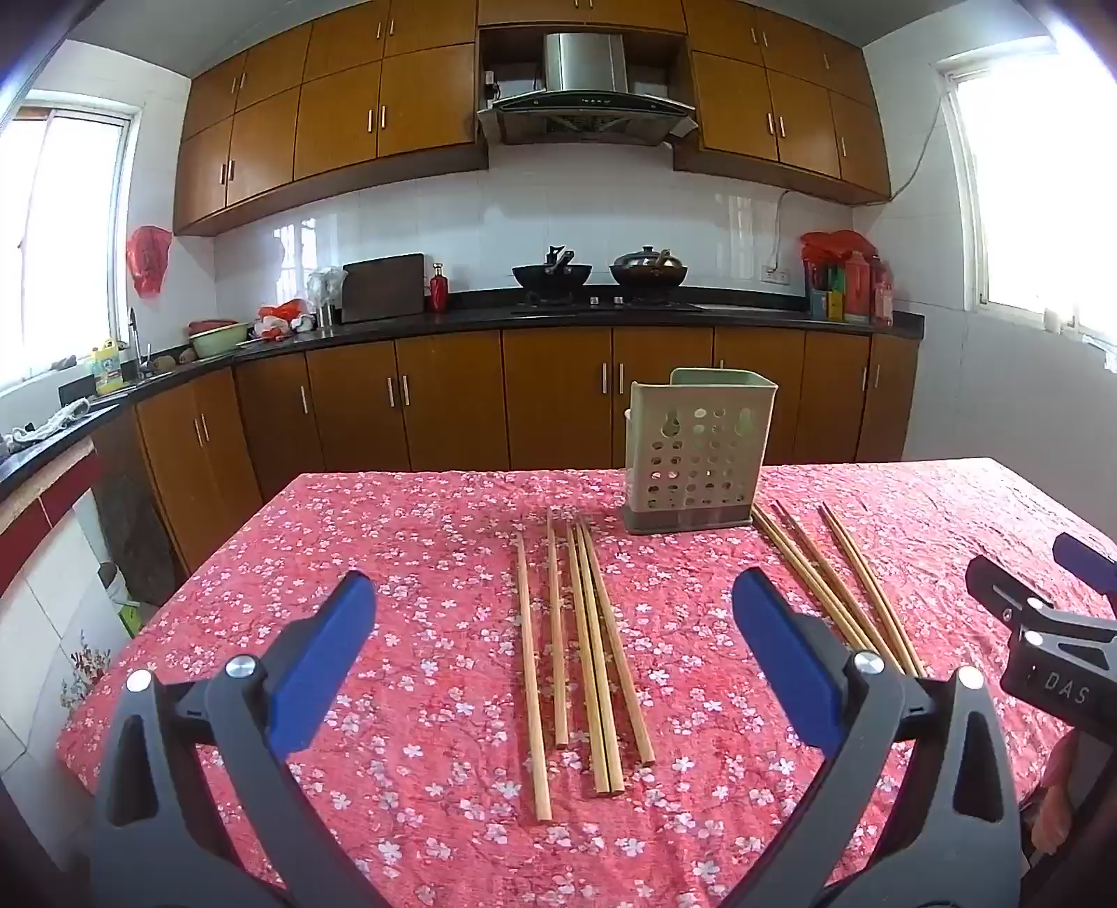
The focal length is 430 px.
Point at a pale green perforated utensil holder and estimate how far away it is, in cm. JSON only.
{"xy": [696, 439], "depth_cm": 35.5}
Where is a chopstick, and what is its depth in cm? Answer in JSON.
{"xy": [646, 749], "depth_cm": 18.1}
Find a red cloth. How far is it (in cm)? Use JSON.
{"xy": [412, 767], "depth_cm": 17.2}
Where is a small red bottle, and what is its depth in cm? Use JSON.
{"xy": [440, 288], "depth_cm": 176.9}
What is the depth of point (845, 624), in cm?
24.3
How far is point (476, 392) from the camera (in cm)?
146.4
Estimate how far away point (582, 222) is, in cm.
176.2
